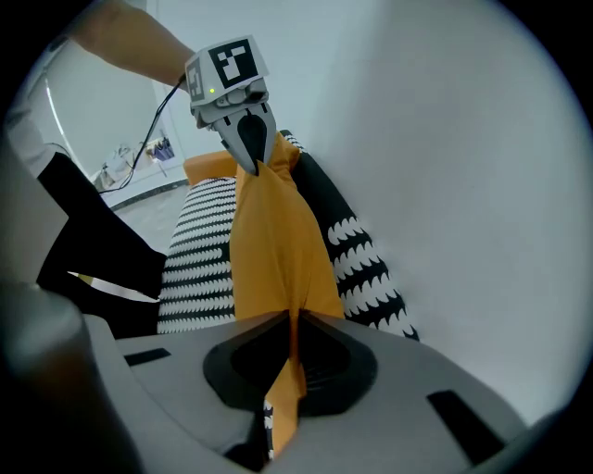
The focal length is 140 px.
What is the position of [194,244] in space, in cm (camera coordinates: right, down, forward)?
(-44.9, 2.4, 53.1)

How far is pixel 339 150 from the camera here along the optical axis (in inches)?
12.83

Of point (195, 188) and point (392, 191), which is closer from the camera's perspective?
point (392, 191)

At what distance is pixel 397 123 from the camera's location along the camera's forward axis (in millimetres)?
155

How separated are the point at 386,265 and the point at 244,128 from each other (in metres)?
0.340

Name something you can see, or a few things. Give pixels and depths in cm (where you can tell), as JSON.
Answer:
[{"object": "backrest", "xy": [358, 250], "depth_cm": 25.6}, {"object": "fabric", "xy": [273, 241]}]

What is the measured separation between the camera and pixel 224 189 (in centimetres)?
74.9

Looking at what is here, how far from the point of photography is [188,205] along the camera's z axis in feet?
2.198

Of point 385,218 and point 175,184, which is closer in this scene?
point 385,218

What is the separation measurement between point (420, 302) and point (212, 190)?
0.987 m

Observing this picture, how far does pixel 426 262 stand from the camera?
16.4 cm

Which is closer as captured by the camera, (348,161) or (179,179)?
(348,161)

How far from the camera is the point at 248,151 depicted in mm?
186

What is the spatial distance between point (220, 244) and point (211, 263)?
8.7 centimetres

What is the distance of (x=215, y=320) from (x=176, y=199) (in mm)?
1545

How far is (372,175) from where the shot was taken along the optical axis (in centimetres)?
24.5

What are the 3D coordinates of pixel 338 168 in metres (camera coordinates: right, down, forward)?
(0.114, -0.195, 0.349)

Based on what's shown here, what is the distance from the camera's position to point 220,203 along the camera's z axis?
2.229 ft
